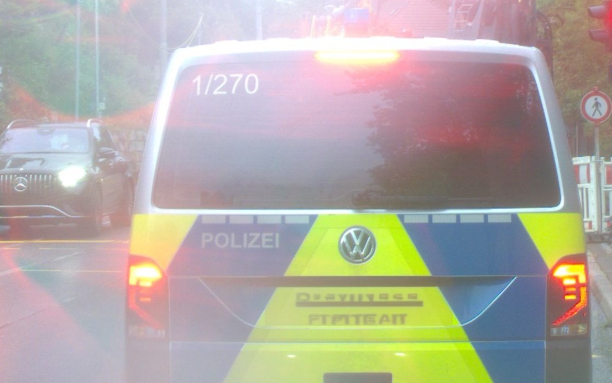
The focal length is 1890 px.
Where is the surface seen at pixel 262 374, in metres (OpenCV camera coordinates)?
(-0.16, 0.68, 7.03)

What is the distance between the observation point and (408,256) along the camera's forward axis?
700cm

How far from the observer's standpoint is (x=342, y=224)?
22.9 feet

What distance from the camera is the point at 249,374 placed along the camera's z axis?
7.01 metres

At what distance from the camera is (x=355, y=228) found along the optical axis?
22.9 ft

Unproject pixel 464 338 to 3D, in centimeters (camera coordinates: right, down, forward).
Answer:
(58, 54, 698)

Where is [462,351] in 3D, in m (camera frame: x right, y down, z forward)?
(0.57, 0.58, 6.87)

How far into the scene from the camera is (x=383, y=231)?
6.97 m

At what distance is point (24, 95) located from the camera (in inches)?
1735

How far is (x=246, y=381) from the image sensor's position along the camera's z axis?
7033 millimetres

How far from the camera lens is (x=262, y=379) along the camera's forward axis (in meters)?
7.04

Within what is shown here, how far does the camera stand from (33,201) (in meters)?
28.0
